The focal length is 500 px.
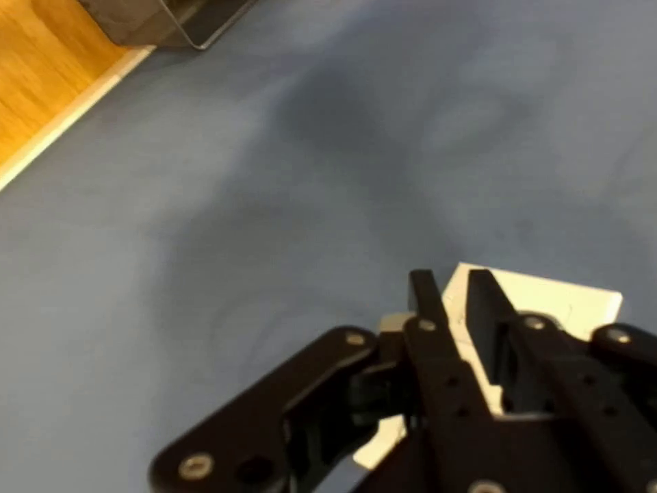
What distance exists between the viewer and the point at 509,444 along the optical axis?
3.36 inches

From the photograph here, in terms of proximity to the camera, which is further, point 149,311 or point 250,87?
point 250,87

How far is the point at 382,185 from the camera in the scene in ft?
1.58

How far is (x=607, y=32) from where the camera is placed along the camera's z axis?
0.48 m

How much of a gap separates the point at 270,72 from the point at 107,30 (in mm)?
630

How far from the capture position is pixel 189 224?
61.0 cm

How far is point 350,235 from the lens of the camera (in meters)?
0.46

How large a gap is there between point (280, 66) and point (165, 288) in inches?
16.81

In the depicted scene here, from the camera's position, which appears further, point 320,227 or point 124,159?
point 124,159

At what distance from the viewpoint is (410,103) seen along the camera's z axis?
0.55 metres

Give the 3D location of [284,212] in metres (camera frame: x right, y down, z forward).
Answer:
(-0.046, -0.036, 0.533)

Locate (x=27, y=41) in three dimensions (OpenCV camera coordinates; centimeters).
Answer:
(-62.9, -43.0, 110.1)

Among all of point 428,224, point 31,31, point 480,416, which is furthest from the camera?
point 31,31

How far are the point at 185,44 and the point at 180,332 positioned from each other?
762 mm

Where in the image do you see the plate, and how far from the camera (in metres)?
[576,297], 0.306 metres

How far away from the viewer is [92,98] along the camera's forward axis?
114.3cm

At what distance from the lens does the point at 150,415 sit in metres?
0.43

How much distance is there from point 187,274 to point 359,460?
12.04 inches
